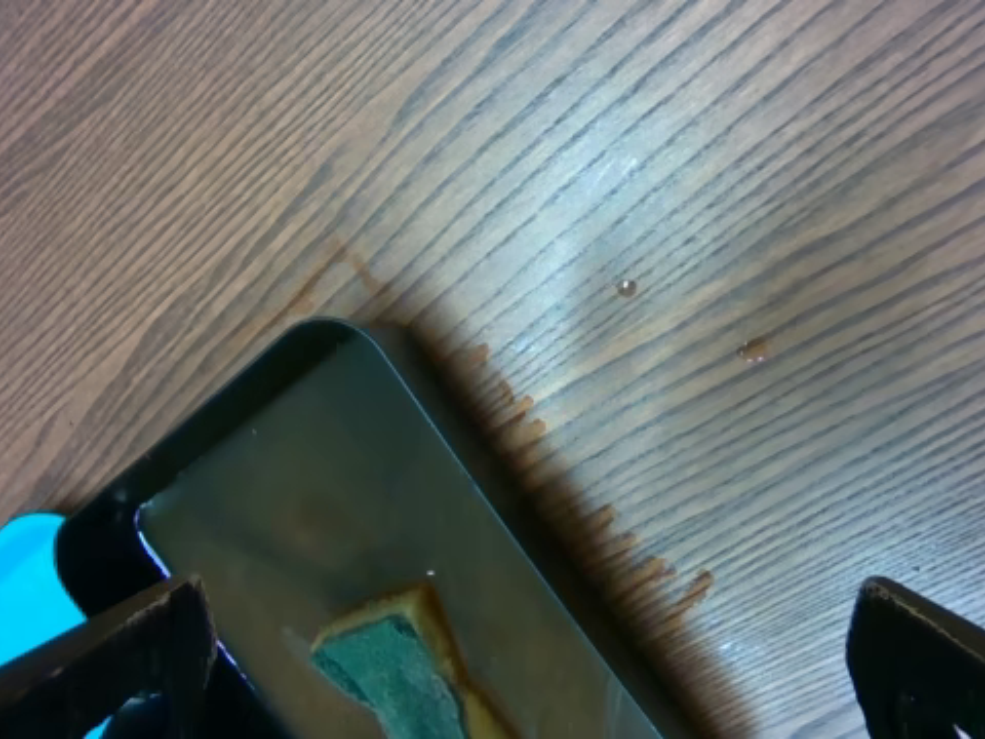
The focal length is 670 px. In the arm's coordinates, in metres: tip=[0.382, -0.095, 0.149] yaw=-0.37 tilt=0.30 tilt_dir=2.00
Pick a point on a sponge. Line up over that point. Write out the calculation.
Sponge: at (380, 668)
Where the gripper would land: (621, 372)
Offset right in the picture ≈ -0.089 m
Offset up in the picture ≈ -0.119 m
Picture right, in the arm's axes = (cos(yaw), sin(yaw)) = (cos(-0.37), sin(-0.37)) = (0.932, -0.362)
Picture up, in the arm's axes = (-sin(yaw), cos(yaw)) = (0.362, 0.932)
Move = offset right × picture right + offset up × picture up = -0.089 × (0.932, -0.362) + (-0.119) × (0.362, 0.932) = (-0.126, -0.079) m
Target = tip + move = (0.382, -0.095) + (-0.126, -0.079) = (0.256, -0.174) m
Length of the move = √((-0.126)² + (-0.079)²) = 0.149 m
Already lined up (within 0.02 m)? 0.149 ≥ 0.02, so no
